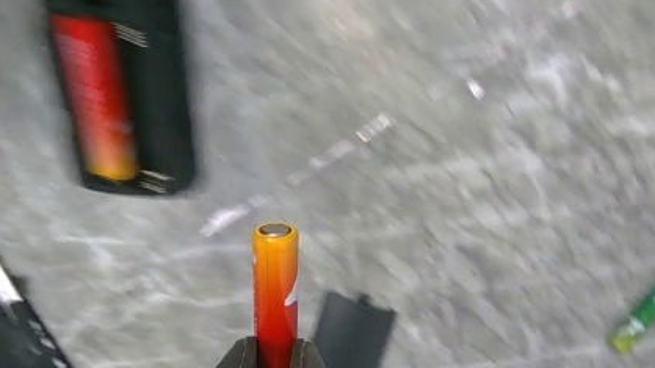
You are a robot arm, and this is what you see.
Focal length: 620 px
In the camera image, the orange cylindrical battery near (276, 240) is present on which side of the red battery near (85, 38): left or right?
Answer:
right
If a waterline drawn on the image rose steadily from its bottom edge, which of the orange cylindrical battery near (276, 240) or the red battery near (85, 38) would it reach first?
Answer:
the orange cylindrical battery
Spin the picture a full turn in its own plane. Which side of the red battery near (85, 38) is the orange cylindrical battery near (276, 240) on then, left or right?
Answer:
right
